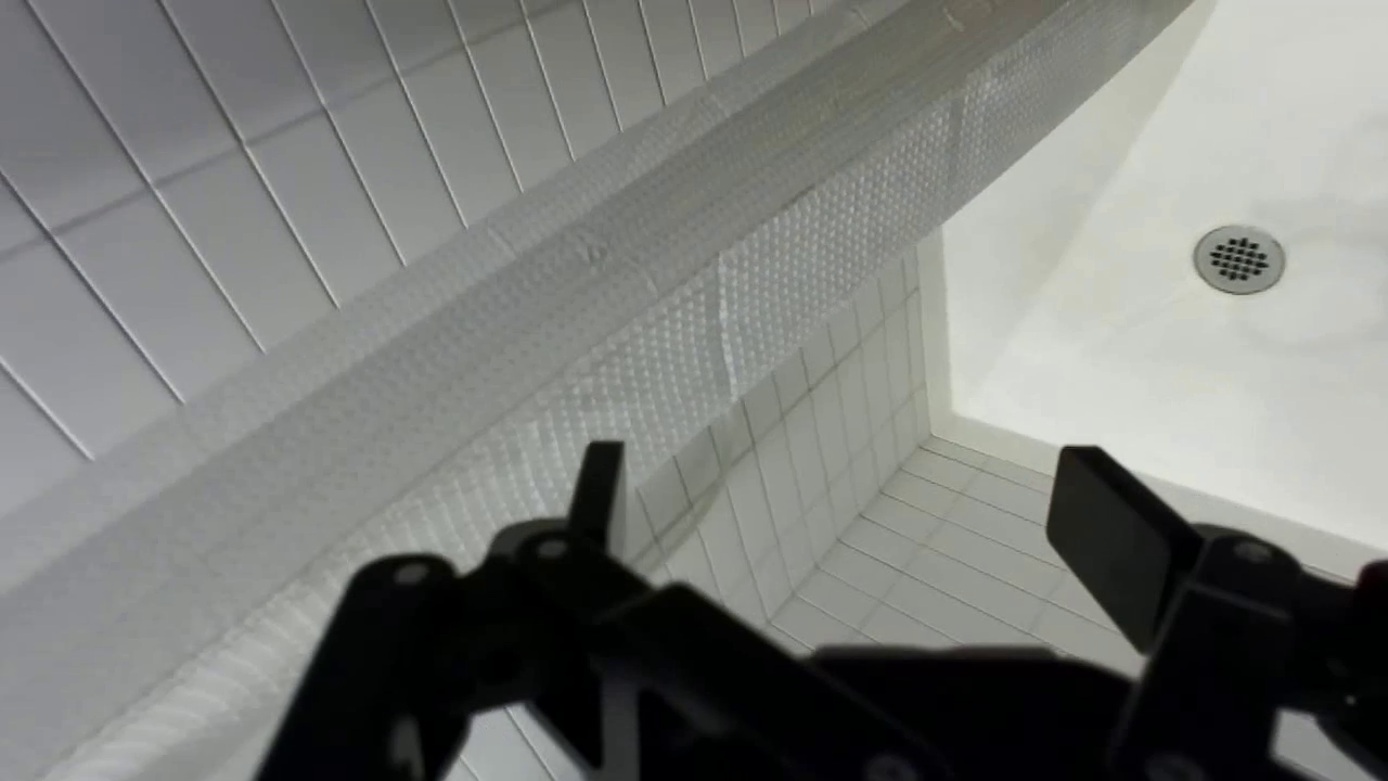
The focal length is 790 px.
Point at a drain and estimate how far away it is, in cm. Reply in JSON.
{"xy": [1242, 258], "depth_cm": 117.0}
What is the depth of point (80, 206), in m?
0.567
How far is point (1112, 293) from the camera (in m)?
1.344
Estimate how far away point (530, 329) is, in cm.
44.5
